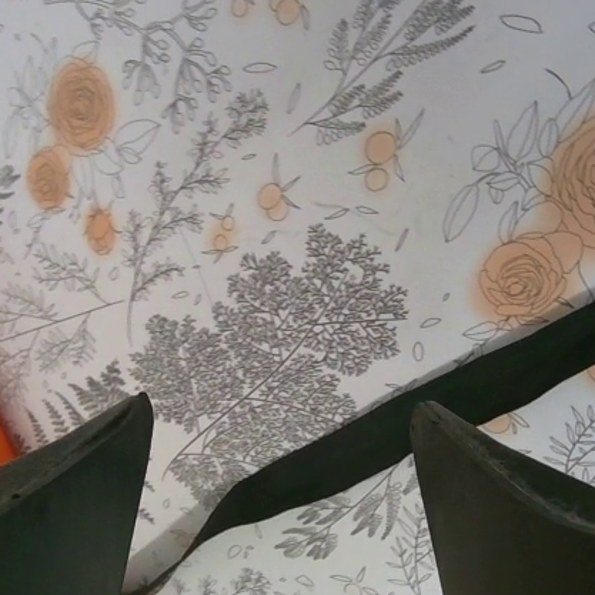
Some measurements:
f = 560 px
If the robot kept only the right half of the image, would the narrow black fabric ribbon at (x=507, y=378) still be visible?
yes
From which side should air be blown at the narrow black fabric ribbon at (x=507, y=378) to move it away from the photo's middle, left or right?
left
